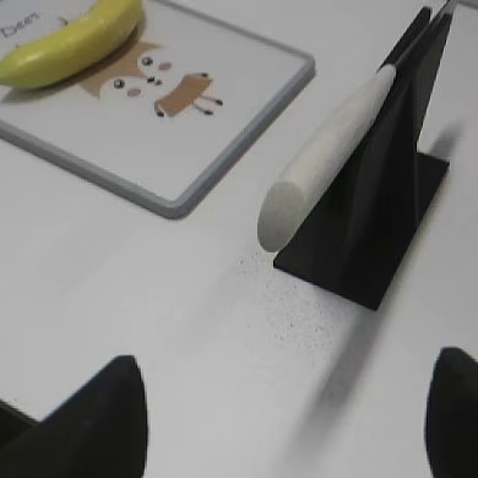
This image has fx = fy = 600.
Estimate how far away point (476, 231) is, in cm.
44.2
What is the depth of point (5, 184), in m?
0.444
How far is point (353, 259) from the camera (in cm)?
40.8
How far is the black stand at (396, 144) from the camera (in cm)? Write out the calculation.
Physical size ≈ 17.8 cm
Edge pixels: (324, 287), (442, 54)
Size in the image = √((442 - 324)² + (287 - 54)²) = 261 px
Depth = focal length · physical size / size in the image = 600 · 17.8 / 261 = 40.9 cm
